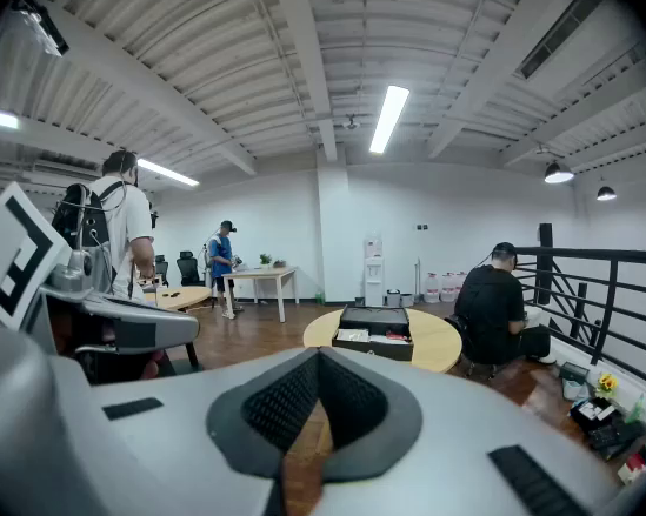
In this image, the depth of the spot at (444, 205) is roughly 2.96 m.
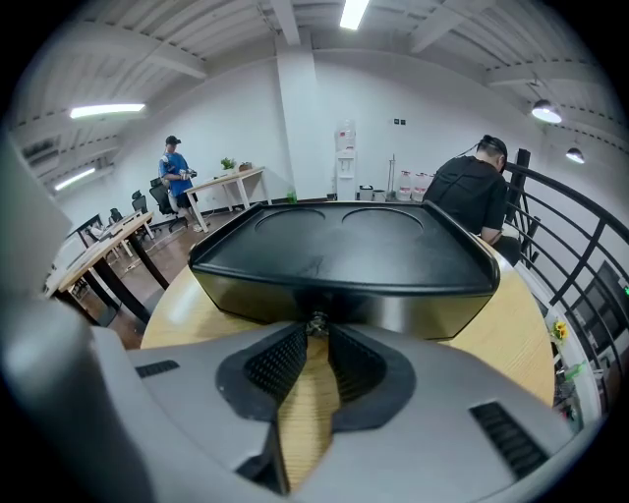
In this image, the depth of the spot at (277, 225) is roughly 0.15 m.
